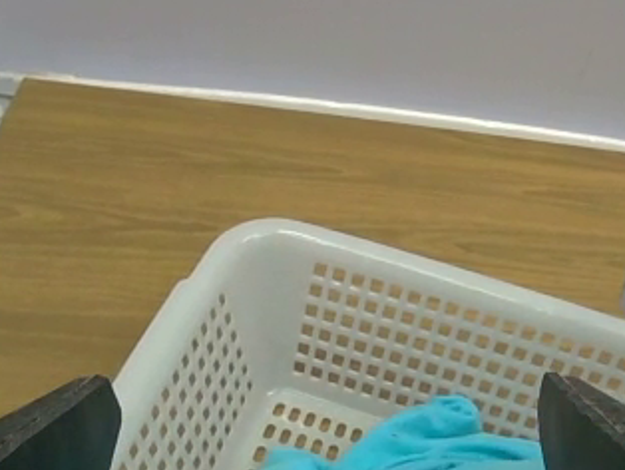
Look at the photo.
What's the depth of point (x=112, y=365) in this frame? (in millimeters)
469mm
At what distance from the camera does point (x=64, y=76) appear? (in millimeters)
673mm
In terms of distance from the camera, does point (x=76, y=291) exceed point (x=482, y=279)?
yep
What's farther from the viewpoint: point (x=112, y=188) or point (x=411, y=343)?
point (x=112, y=188)
